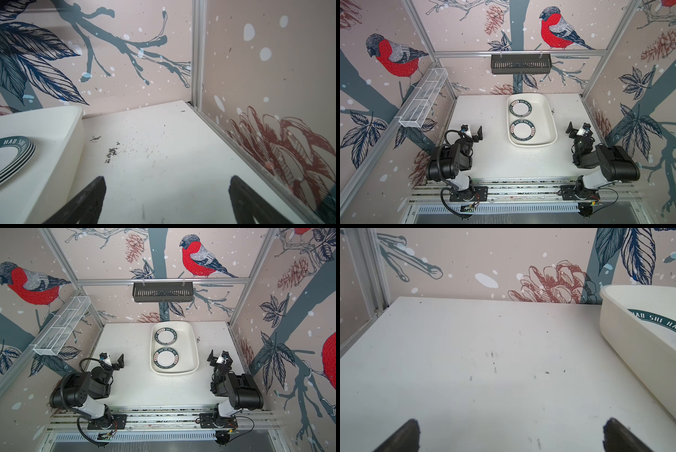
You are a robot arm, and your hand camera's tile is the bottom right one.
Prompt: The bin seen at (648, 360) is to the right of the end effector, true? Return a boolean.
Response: true

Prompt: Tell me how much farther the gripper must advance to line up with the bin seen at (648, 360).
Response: 15.2 cm

